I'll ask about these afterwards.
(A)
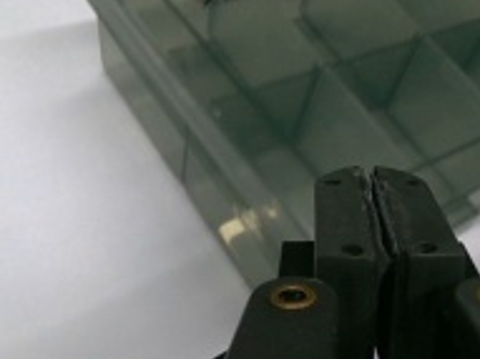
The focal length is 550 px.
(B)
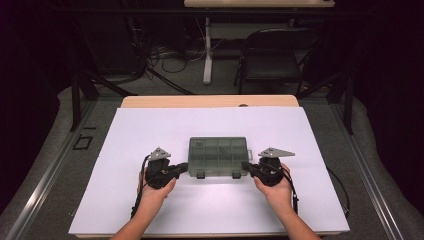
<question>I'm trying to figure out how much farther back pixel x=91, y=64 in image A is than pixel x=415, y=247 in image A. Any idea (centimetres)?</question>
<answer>14.1 centimetres</answer>
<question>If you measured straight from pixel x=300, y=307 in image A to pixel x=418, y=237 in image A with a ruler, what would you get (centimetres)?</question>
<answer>2.4 centimetres</answer>
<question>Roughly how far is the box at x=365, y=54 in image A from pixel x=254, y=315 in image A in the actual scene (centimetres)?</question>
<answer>13.6 centimetres</answer>
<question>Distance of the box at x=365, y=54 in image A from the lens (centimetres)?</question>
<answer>18.6 centimetres</answer>
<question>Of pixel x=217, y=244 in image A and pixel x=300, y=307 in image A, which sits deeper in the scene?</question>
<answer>pixel x=217, y=244 in image A</answer>
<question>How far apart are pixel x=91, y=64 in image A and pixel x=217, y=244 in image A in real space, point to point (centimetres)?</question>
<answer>8.9 centimetres</answer>
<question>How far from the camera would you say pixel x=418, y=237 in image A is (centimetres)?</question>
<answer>8.3 centimetres</answer>
